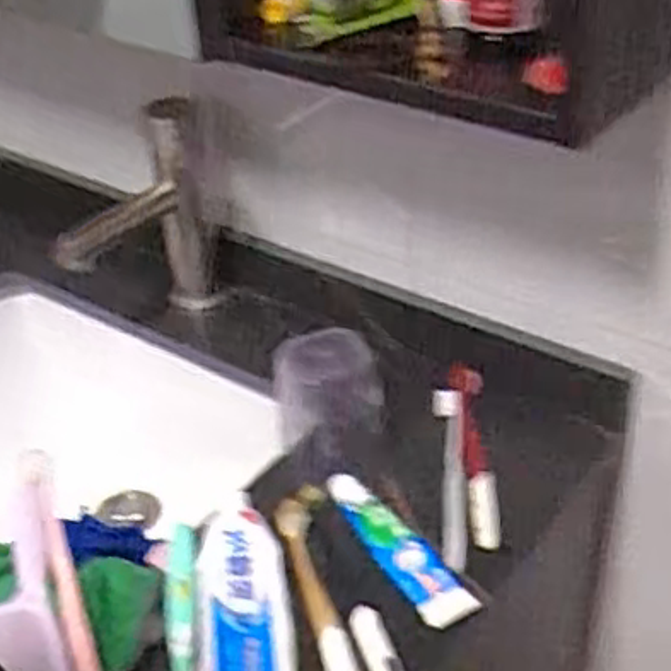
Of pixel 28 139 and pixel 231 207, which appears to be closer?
pixel 231 207

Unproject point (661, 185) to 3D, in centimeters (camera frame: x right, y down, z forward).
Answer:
(26.5, -12.2, 82.8)

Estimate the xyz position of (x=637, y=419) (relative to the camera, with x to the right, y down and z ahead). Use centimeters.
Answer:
(21.5, 5.9, 72.0)

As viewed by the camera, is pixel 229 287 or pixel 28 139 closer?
pixel 229 287

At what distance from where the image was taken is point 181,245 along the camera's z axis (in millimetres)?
856

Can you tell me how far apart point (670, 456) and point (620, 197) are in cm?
24.2

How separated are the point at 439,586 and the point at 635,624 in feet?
0.905

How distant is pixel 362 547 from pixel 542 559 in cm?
23.8

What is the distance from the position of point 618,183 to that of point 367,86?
34.5cm

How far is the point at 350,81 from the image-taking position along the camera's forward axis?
58.2 cm

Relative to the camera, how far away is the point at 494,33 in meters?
0.585

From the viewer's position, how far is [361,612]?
1.960 ft

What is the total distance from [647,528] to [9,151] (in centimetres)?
68.7

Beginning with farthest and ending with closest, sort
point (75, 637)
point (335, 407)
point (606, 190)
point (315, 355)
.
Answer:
point (606, 190)
point (335, 407)
point (315, 355)
point (75, 637)

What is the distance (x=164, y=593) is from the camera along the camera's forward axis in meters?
0.626

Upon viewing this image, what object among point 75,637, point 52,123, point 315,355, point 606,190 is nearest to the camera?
point 75,637

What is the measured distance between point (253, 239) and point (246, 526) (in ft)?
1.005

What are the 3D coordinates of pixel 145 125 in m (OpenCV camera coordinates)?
(-0.143, -0.159, 0.796)

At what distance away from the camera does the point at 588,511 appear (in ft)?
2.585

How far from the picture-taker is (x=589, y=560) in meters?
0.814

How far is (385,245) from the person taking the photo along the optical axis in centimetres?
81.0

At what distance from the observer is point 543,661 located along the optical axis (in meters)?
0.870

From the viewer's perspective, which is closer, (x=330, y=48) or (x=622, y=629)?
(x=330, y=48)
